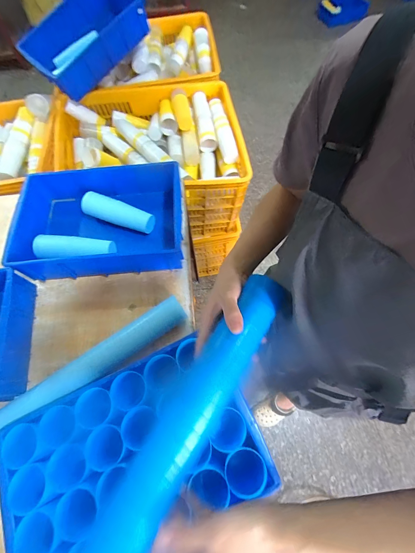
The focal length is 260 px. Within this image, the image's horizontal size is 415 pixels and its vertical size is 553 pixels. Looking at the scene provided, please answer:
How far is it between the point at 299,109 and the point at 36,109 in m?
1.021

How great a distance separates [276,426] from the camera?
115.7 centimetres

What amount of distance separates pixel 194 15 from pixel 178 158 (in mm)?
720

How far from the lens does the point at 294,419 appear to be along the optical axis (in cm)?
116.8

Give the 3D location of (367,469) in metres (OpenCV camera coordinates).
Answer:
(0.661, 0.799, 1.057)

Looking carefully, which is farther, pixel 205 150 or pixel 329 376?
pixel 205 150

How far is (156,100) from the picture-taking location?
0.973 meters

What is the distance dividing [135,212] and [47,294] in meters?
0.302

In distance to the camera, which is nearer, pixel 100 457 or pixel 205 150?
pixel 100 457

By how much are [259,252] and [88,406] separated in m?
0.401

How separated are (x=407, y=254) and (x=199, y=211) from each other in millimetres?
849

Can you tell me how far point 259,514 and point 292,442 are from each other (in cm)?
105.3

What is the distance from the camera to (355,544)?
0.232 meters

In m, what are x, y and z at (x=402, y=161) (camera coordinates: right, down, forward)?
(0.143, -0.085, 0.188)

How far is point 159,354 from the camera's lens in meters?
0.471

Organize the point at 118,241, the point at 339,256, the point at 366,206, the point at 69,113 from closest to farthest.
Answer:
the point at 366,206 → the point at 339,256 → the point at 118,241 → the point at 69,113

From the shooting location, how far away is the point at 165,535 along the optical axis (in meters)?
0.249

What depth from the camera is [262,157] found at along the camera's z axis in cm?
176.1

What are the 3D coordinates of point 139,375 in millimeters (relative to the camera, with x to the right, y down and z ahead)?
(-123, 177, 458)

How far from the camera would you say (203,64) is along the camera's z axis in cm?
99.8

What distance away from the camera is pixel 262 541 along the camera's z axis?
23.6 cm

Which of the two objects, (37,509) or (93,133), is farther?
(93,133)

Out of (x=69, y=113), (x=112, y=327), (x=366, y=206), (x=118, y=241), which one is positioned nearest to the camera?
(x=366, y=206)
